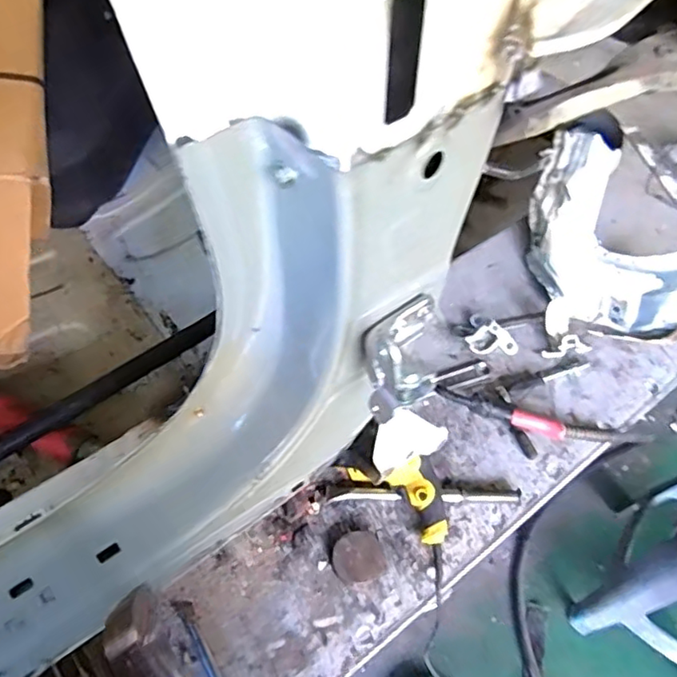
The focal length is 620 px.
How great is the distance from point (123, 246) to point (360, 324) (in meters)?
0.525

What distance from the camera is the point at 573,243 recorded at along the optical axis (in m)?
1.358

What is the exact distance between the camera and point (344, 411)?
0.570m

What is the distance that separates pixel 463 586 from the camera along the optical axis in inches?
57.81

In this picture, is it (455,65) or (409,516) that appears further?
(409,516)

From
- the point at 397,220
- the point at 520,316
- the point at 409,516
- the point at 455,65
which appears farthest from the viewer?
the point at 520,316

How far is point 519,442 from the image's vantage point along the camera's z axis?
1121mm

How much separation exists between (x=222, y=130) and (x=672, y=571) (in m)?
1.182

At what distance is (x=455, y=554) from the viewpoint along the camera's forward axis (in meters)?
1.000

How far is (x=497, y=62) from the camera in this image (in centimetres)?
39.3

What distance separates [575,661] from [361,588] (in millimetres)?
724

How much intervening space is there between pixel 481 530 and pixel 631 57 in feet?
3.077

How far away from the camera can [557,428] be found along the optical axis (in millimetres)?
1088

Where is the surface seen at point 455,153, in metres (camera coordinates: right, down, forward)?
(0.079, -0.124, 0.419)

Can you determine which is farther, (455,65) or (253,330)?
(253,330)

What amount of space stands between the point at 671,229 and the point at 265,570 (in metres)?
1.170

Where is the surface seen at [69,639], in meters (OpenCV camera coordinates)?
(-0.243, 0.271, 0.548)

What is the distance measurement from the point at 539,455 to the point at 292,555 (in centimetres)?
47.0

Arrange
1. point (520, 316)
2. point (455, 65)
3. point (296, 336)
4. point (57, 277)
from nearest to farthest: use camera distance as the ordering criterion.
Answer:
point (455, 65) < point (296, 336) < point (57, 277) < point (520, 316)

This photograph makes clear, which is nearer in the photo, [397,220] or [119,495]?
[397,220]

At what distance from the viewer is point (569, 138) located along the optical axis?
1.456 m

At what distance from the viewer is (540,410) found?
1.153 m

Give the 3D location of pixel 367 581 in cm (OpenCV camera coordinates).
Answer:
(4.6, 38.7, 97.3)
